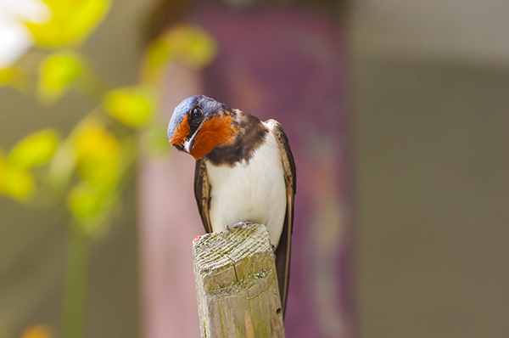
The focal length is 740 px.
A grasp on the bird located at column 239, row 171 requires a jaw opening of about 6.2 centimeters.
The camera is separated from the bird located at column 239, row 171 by 42.7 centimeters.
